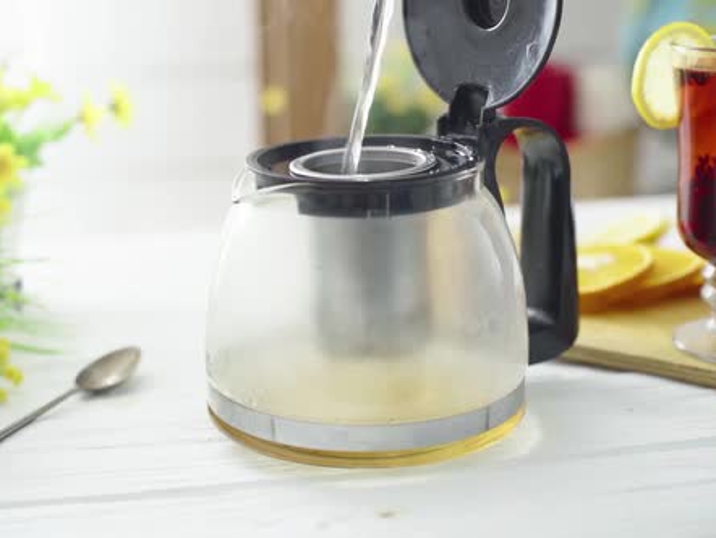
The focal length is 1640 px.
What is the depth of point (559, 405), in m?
0.76
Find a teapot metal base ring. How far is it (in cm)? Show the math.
Pixel: (368, 435)
Edges: (219, 428), (520, 418)
Size in pixels = √((520 - 219)² + (428 - 418)²) = 301 px
Physical size ≈ 12.8 cm
Distance = focal length · physical size / size in pixels = 1640 · 12.8 / 301 = 69.7 cm
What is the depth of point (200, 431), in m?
0.74
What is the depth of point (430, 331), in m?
0.69
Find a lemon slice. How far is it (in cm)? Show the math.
Pixel: (661, 73)
Edges: (647, 122), (679, 23)
Size in pixels = √((679 - 647)² + (122 - 23)²) = 104 px
Physical size ≈ 5.2 cm
Distance = focal length · physical size / size in pixels = 1640 · 5.2 / 104 = 82.0 cm
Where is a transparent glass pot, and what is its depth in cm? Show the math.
Pixel: (387, 298)
Edges: (209, 392), (569, 198)
Size in pixels = √((569 - 209)² + (392 - 198)²) = 409 px
Physical size ≈ 17.4 cm
Distance = focal length · physical size / size in pixels = 1640 · 17.4 / 409 = 69.8 cm
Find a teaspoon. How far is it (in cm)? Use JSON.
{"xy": [85, 383], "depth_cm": 78.6}
